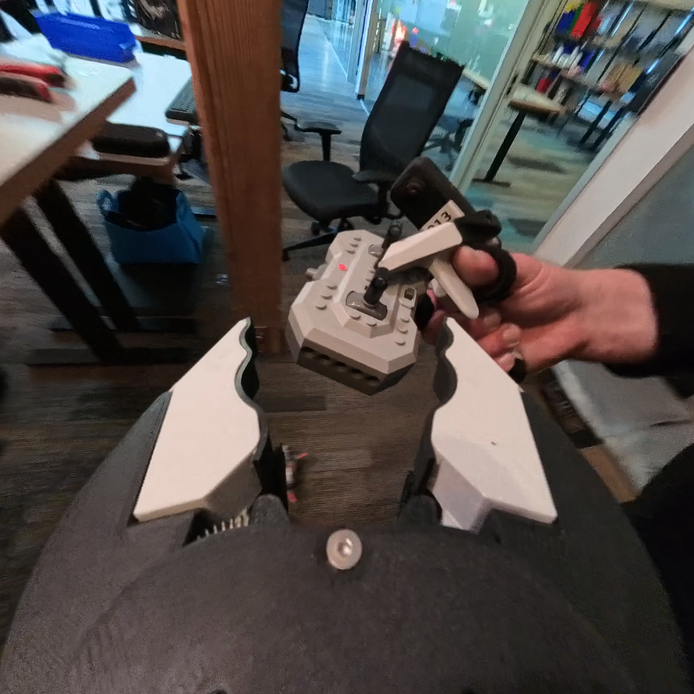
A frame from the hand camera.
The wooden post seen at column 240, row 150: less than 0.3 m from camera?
Nope

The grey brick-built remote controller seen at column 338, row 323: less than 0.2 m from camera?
Yep

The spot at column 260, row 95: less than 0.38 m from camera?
Nope

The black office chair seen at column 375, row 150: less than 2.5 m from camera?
Yep

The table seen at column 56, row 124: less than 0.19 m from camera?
Nope

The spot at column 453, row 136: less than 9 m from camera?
Yep

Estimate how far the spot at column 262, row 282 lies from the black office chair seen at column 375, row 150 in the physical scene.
About 1.097 m apart.

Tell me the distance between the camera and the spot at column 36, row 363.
The depth is 1.152 m.

